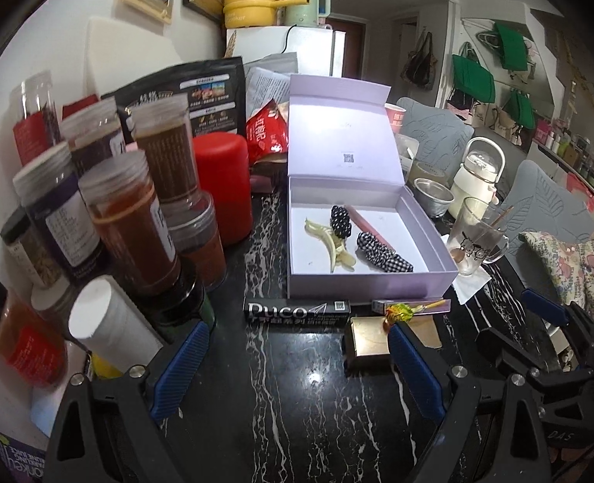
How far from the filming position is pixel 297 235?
0.368 metres

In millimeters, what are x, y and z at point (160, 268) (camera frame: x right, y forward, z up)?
(-115, 176, -21)

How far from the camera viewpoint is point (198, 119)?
1.037 ft

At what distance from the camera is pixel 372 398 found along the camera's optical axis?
19.4cm

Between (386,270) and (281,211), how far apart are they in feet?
0.690

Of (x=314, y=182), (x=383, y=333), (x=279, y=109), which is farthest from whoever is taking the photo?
(x=279, y=109)

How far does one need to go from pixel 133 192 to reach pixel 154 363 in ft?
0.386

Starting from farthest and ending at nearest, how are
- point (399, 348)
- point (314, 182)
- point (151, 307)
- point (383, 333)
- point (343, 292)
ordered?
1. point (314, 182)
2. point (343, 292)
3. point (383, 333)
4. point (151, 307)
5. point (399, 348)

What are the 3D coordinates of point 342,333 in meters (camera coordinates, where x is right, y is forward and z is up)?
(0.052, 0.253, -0.104)

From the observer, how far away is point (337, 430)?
171mm

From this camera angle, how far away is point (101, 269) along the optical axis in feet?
0.508

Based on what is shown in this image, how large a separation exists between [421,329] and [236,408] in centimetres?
20.7

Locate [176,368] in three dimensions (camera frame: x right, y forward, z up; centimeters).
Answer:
(-4.6, 7.2, -4.7)

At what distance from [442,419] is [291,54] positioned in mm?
692

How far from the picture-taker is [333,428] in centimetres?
17.3

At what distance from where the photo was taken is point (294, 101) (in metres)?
0.447

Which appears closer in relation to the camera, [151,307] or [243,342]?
[151,307]

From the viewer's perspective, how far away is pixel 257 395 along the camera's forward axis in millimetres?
195

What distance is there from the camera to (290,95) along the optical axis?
1.485ft

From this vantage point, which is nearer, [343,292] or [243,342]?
[243,342]

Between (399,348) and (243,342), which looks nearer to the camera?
(399,348)

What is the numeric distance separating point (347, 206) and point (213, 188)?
243 millimetres

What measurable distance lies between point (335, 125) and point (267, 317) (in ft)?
1.254
